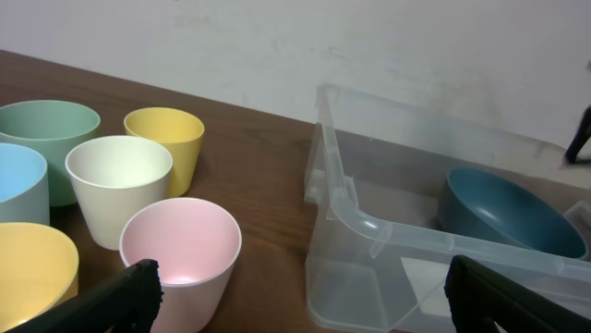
Operator: If a hand at the photo's centre retreats from the pink cup, does it go right or left?
Robot: Right.
Operator: If the left half of the photo were blacked out, could you still see the pink cup?
Robot: No.
Operator: Cropping away the half of the image with the blue bowl near (489,211), which half would be kept, left or right?
Robot: Left.
